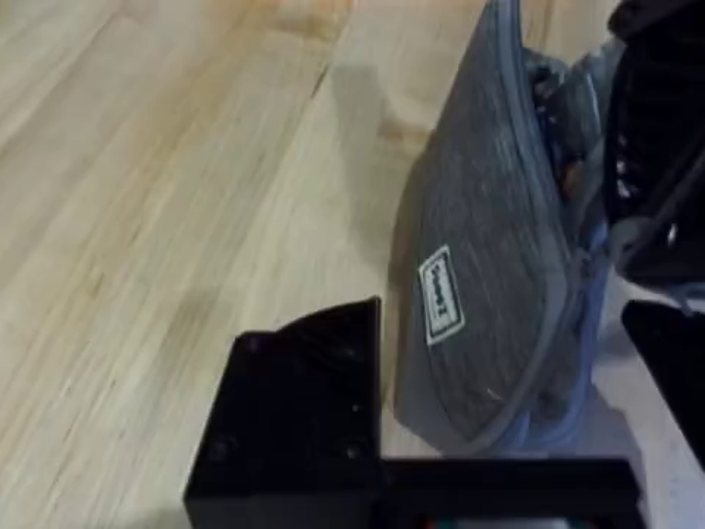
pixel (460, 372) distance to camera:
201mm
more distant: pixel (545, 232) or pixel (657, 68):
pixel (545, 232)
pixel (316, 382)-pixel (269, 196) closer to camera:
pixel (316, 382)
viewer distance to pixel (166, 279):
266mm
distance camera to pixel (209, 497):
119mm
